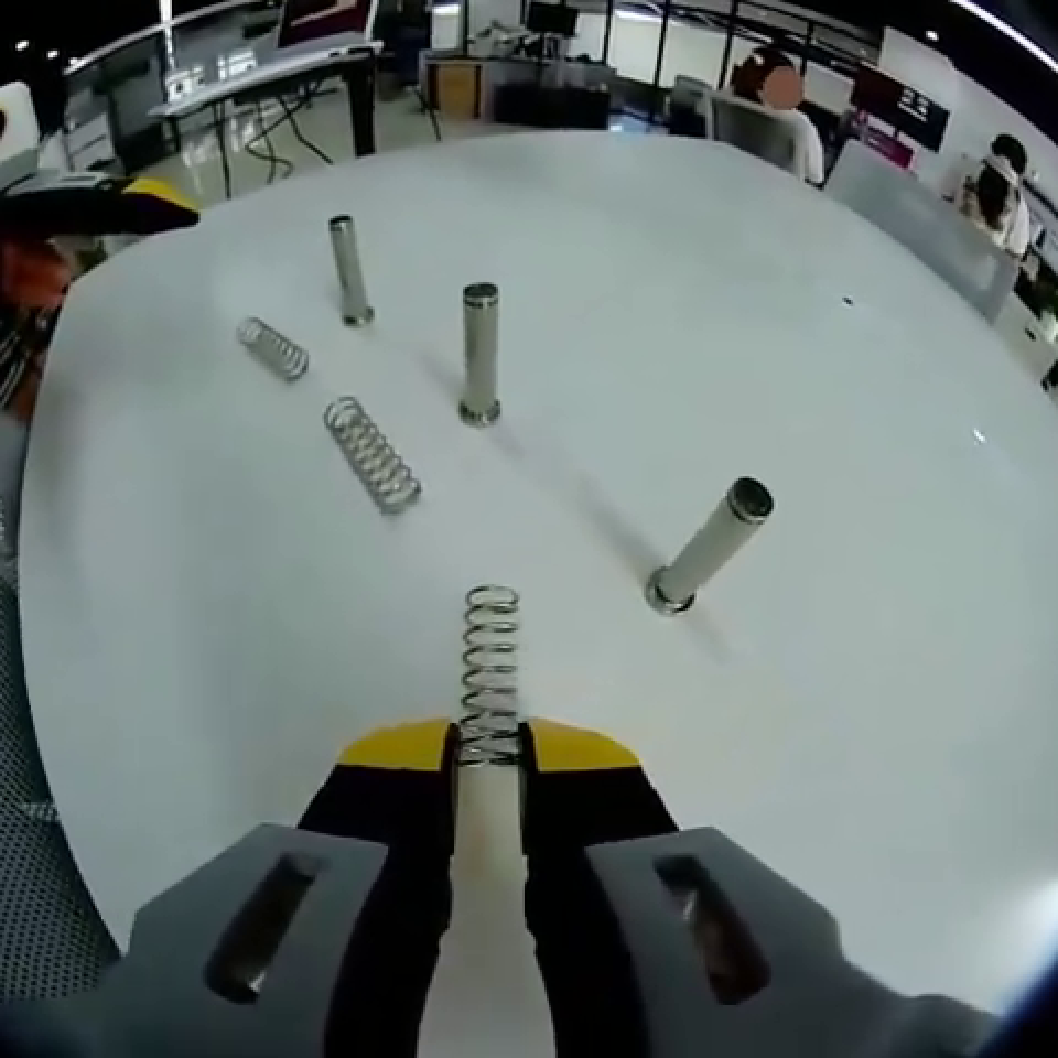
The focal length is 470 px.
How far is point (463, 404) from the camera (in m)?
0.182
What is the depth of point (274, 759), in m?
0.116
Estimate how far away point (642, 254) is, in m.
0.275
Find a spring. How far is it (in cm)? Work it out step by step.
Location: (492, 649)
Endpoints: (461, 675), (516, 675)
Size in pixels = 516 - 461 = 55 px
True size: about 1.6 cm
Distance from the camera = focal length * true size / size in pixels = 470 * 1.6 / 55 = 13.7 cm
